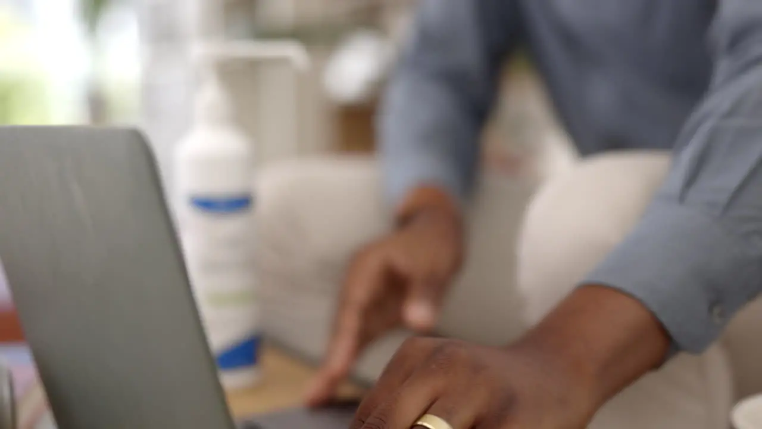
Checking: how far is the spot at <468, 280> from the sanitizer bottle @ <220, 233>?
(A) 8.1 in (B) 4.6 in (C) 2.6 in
(A)
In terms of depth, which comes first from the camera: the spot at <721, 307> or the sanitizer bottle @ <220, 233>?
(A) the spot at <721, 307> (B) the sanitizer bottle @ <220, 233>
(A)
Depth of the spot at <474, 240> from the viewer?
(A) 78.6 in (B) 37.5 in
(B)
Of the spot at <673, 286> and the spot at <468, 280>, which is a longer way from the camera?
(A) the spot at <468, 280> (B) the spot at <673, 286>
(A)
